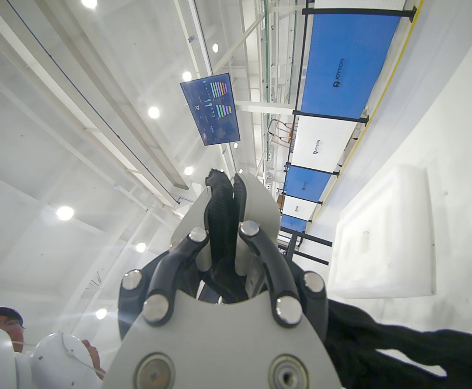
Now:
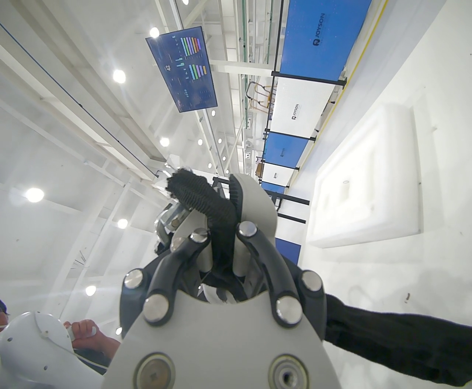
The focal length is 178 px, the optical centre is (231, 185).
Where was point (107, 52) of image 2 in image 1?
[146, 92]
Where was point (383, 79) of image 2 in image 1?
[404, 118]
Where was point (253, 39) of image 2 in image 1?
[275, 80]
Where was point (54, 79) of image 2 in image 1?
[98, 113]
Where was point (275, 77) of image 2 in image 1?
[296, 115]
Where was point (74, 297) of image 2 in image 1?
[84, 318]
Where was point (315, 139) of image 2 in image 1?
[338, 174]
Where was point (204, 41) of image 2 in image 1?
[230, 85]
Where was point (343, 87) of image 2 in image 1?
[365, 124]
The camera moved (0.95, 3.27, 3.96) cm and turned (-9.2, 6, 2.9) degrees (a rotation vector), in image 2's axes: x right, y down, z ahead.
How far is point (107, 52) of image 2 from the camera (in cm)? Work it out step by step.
Same point in image 1: (146, 92)
Lens distortion: too large to triangulate
Depth ≈ 311.1 cm
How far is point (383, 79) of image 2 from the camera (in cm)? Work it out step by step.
Same point in image 1: (404, 118)
Lens distortion: too large to triangulate
Depth ≈ 153.6 cm
